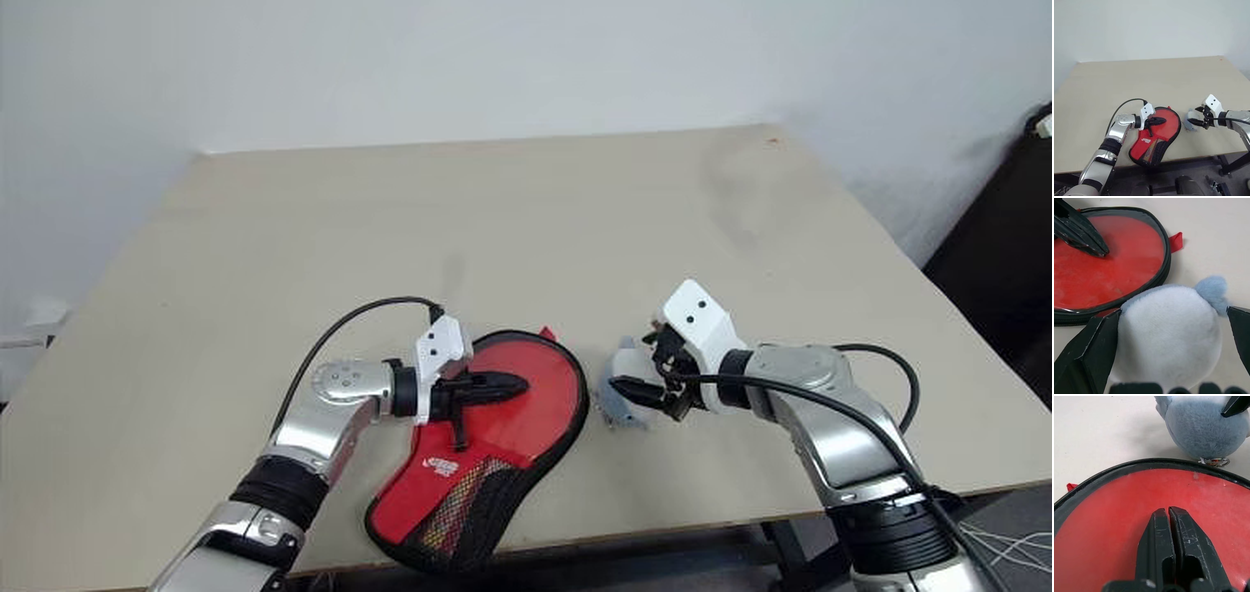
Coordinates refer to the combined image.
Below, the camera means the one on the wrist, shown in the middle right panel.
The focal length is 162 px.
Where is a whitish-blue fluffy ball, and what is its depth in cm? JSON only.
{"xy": [1168, 328], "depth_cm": 9.0}
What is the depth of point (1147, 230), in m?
0.20
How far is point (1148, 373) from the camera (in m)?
0.09
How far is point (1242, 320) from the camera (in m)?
0.08
